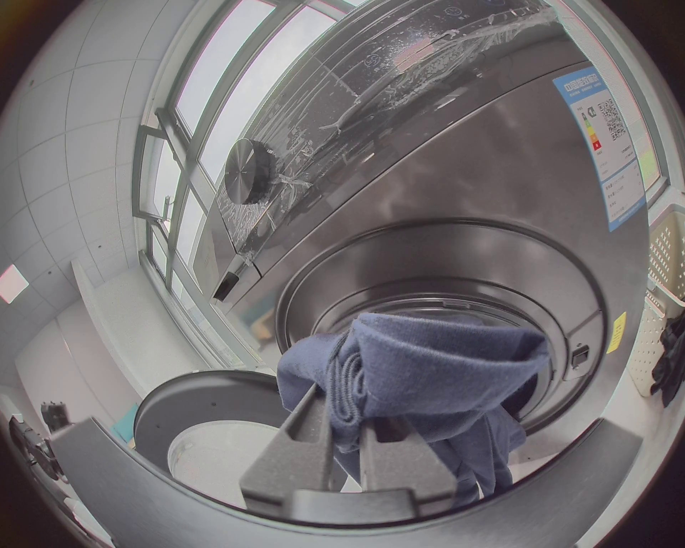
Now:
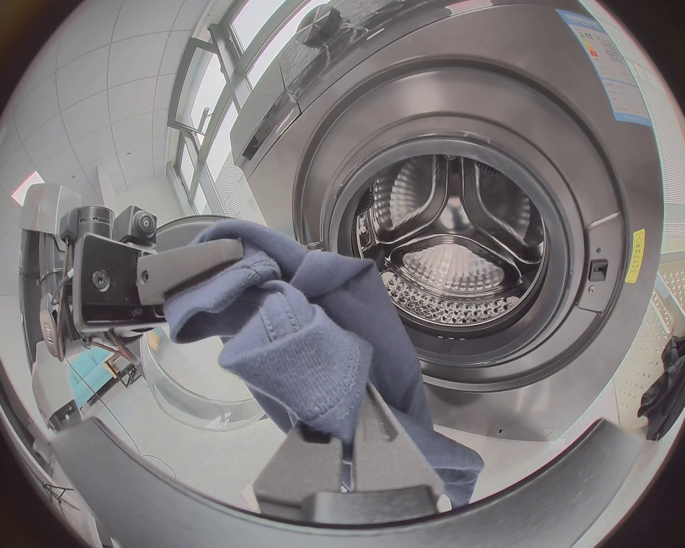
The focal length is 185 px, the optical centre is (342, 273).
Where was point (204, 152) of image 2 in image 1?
[173, 239]
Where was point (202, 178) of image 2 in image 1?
[175, 265]
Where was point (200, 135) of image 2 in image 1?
[166, 222]
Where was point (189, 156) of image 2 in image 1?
[160, 244]
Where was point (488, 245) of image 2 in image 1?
hidden
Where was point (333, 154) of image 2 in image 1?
[309, 310]
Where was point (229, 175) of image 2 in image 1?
hidden
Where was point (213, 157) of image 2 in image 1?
[182, 243]
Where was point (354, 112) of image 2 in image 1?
[320, 276]
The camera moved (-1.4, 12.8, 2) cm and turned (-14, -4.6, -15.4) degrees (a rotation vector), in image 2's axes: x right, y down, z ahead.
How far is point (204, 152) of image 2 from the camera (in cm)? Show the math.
In image 1: (173, 239)
Lens distortion: too large to triangulate
Estimated depth ≈ 174.5 cm
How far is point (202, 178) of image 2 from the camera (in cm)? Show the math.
In image 1: (175, 265)
Lens distortion: too large to triangulate
Estimated depth ≈ 199.7 cm
